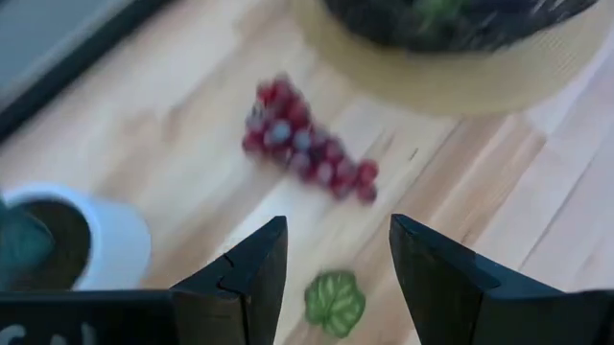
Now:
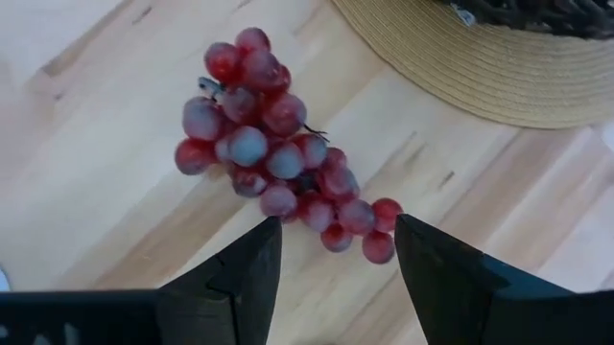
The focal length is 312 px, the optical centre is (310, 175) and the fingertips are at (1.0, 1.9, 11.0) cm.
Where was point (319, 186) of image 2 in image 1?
[324, 154]
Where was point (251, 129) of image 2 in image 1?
[281, 122]
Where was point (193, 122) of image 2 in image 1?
[251, 124]
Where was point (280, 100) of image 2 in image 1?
[297, 104]
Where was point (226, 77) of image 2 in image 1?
[267, 99]
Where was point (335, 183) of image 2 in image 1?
[332, 150]
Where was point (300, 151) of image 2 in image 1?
[310, 132]
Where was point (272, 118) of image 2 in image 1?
[292, 114]
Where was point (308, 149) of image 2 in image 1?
[315, 131]
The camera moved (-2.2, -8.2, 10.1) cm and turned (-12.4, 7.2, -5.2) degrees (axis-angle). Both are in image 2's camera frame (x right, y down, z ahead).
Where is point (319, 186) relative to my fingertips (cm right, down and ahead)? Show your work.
Same point in image 1: (324, 154)
Lens distortion: small
Corrected for the turn = (324, 154) rotated by (12.4, -7.2, 5.2) degrees = (289, 84)
Parallax in y = 84 - 186 = -102 px
Pixels from centre = 84 - 175 = -91 px
Depth = (focal length × move down - pixels from centre × move ahead) / parallax = (312 × (-8.2) - (-91) × 10.1) / (-102) = (-2558.4 - (-919.1)) / (-102) = -1639.3 / (-102) = 16.1 cm
Right of the camera = (x - centre x) × depth / focal length = (319 - 310) × 16.1 / 312 = 0.5 cm
Down from the camera = (y - centre y) × depth / focal length = (186 - 175) × 16.1 / 312 = 0.6 cm
Offset = (right, down, depth) - fingertips = (0.5, 0.6, 16.1) - (1.0, 1.9, 11.0) = (-0.5, -1.3, 5.1) cm
Between the fingers? no
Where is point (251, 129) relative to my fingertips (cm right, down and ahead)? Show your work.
Same point in image 1: (281, 122)
Lens distortion: small
Corrected for the turn = (281, 122) rotated by (12.4, -7.2, 5.2) degrees = (246, 42)
Parallax in y = 42 - 129 = -87 px
Pixels from centre = 42 - 175 = -133 px
Depth = (focal length × move down - pixels from centre × move ahead) / parallax = (312 × (-8.2) - (-133) × 10.1) / (-87) = (-2558.4 - (-1343.3)) / (-87) = -1215.1 / (-87) = 14.0 cm
Right of the camera = (x - centre x) × depth / focal length = (251 - 310) × 14.0 / 312 = -2.6 cm
Down from the camera = (y - centre y) × depth / focal length = (129 - 175) × 14.0 / 312 = -2.1 cm
Offset = (right, down, depth) - fingertips = (-2.6, -2.1, 14.0) - (1.0, 1.9, 11.0) = (-3.6, -4.0, 3.0) cm
Between the fingers? no
